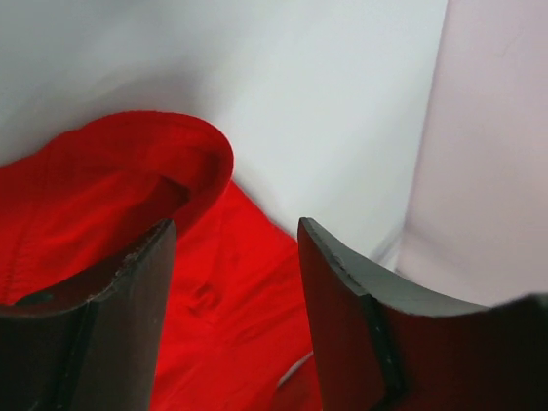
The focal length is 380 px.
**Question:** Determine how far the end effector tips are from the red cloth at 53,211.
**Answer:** 6.9 cm.

